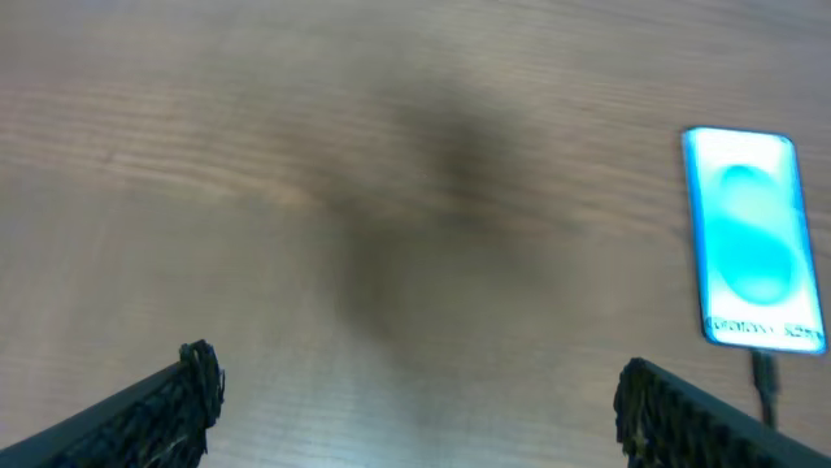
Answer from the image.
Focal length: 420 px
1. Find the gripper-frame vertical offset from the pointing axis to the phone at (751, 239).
Go 5.6 centimetres down.
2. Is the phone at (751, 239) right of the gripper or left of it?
It's right for the phone at (751, 239).
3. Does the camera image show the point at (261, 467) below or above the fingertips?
In the camera image, the point at (261, 467) is below the fingertips.
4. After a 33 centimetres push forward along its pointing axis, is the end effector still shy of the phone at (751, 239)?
nope
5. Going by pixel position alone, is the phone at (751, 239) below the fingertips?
Nope.
